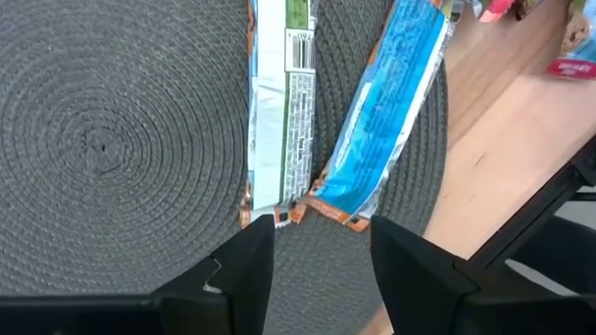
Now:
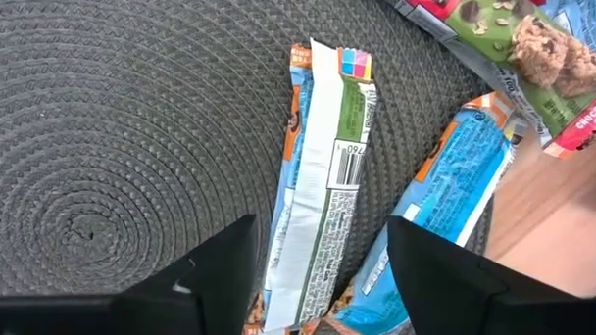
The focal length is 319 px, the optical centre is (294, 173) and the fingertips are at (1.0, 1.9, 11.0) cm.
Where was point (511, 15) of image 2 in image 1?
out of view
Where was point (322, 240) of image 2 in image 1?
[290, 120]
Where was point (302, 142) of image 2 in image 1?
[256, 34]
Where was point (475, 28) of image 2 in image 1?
out of view
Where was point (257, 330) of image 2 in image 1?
[249, 212]
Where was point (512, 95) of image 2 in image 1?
out of view
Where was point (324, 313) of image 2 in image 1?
[306, 192]
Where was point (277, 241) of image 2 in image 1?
[251, 125]
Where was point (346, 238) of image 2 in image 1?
[312, 118]
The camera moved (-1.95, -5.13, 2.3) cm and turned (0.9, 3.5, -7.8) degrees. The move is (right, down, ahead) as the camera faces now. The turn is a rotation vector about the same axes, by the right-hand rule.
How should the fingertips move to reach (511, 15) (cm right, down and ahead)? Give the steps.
Match in image 1: out of view, so can't triangulate
Estimated depth ~ 11.6 cm
Right of the camera = (x - centre x) * depth / focal length = (511 - 294) * 11.6 / 319 = 7.9 cm
Down from the camera = (y - centre y) * depth / focal length = (15 - 173) * 11.6 / 319 = -5.7 cm
Offset = (right, down, depth) - fingertips = (7.9, -5.7, 11.6) - (1.0, 1.9, 11.0) = (6.9, -7.6, 0.6) cm
Would the fingertips close on that exact spot? no
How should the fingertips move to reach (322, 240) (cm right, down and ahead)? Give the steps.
Match in image 1: (290, 120)
Lens distortion: small
Without the rotation = (290, 120) rotated by (-0.9, -3.5, 7.8) degrees = (277, 124)
Shift in y = 124 - 240 = -116 px
Pixels from centre = 124 - 173 = -49 px
Depth = (focal length * move down - pixels from centre * move ahead) / shift = (319 * (-5.13) - (-49) * 2.3) / (-116) = (-1636.47 - (-112.7)) / (-116) = -1523.77 / (-116) = 13.1 cm
Right of the camera = (x - centre x) * depth / focal length = (322 - 294) * 13.1 / 319 = 1.1 cm
Down from the camera = (y - centre y) * depth / focal length = (240 - 173) * 13.1 / 319 = 2.8 cm
Offset = (right, down, depth) - fingertips = (1.1, 2.8, 13.1) - (1.0, 1.9, 11.0) = (0.1, 0.9, 2.1) cm
Would the fingertips close on that exact spot? no
